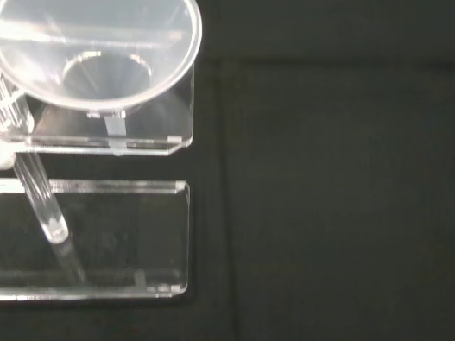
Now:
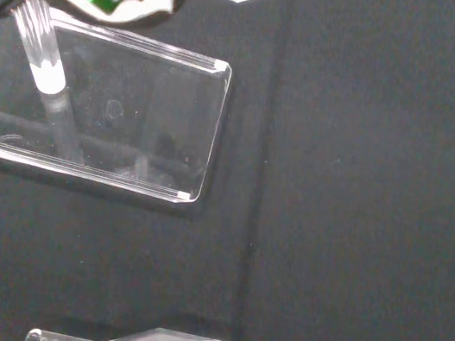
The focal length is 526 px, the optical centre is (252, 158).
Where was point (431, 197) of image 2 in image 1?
[365, 235]
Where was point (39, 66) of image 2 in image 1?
[47, 224]
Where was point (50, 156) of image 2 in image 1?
[68, 287]
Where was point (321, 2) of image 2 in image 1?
[243, 117]
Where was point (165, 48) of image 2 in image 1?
[136, 185]
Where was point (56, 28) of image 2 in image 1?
[55, 194]
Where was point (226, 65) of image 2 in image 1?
[184, 183]
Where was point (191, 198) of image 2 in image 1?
[181, 289]
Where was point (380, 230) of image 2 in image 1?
[333, 272]
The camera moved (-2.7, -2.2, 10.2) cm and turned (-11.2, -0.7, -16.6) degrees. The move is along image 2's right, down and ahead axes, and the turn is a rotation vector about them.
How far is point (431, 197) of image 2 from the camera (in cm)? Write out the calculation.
In image 1: (365, 235)
Lens distortion: small
Without the rotation = (365, 235) rotated by (11.2, 0.7, 16.6) degrees = (358, 163)
Parallax in x = 358 - 431 = -73 px
Pixels from centre = 358 - 252 = 106 px
Depth = (focal length · move right - pixels from centre · move ahead) / parallax = (526 · (-2.7) - 106 · 10.2) / (-73) = (-1420.2 - 1081.2) / (-73) = -2501.4 / (-73) = 34.3 cm
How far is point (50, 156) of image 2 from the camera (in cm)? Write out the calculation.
In image 1: (68, 287)
Lens distortion: small
Without the rotation = (68, 287) rotated by (11.2, 0.7, 16.6) degrees = (65, 128)
Parallax in y = 128 - 156 = -28 px
Pixels from centre = 128 - 158 = -30 px
Depth = (focal length · move down - pixels from centre · move ahead) / parallax = (526 · (-2.2) - (-30) · 10.2) / (-28) = (-1157.2 - (-306)) / (-28) = -851.2 / (-28) = 30.4 cm
